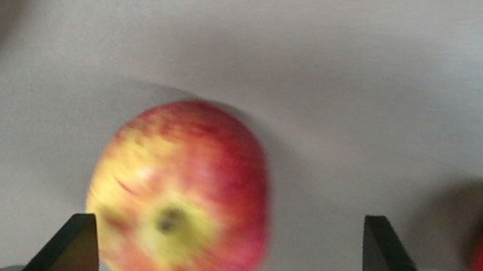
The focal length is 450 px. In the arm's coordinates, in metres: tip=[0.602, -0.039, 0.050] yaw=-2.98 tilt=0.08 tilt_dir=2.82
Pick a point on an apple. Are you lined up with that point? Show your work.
Apple: at (179, 200)
Spot straight below the gripper: (230, 240)
Gap right in the picture ~ -0.016 m
Gap up in the picture ~ 0.021 m
Picture right, in the arm's axes = (cos(yaw), sin(yaw)) = (cos(-2.98), sin(-2.98)) = (-0.987, -0.161)
Picture up, in the arm's axes = (-sin(yaw), cos(yaw)) = (0.161, -0.987)
Move = gap right * picture right + gap up * picture up = -0.016 * (-0.987, -0.161) + 0.021 * (0.161, -0.987) = (0.019, -0.018) m
Goal = tip + move = (0.602, -0.039) + (0.019, -0.018) = (0.621, -0.057) m
Distance to move = sqrt(0.019**2 + (-0.018)**2) = 0.026 m
Lined up (within 0.02 m)? 0.026 >= 0.02, so no
